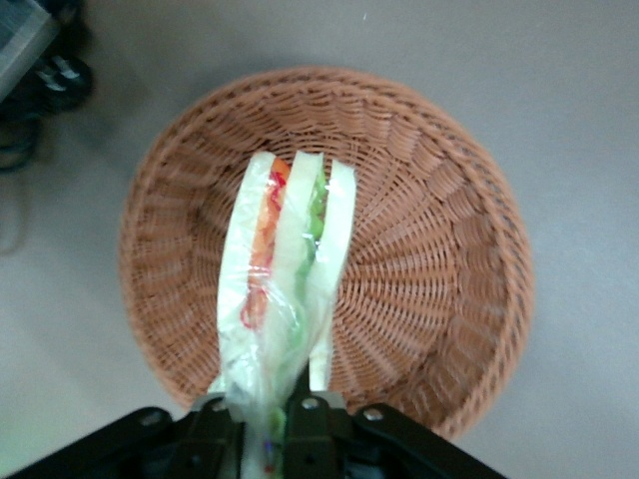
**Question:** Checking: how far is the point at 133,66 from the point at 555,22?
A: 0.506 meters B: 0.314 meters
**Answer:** B: 0.314 meters

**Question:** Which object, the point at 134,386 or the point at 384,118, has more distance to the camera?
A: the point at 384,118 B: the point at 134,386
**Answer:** B: the point at 134,386

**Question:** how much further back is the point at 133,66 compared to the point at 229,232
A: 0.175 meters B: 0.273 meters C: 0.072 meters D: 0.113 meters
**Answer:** A: 0.175 meters

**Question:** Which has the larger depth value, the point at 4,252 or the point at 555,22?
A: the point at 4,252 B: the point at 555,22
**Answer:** A: the point at 4,252

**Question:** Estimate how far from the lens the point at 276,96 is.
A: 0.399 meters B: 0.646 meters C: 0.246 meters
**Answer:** C: 0.246 meters

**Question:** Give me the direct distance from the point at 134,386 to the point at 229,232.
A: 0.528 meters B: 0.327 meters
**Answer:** B: 0.327 meters

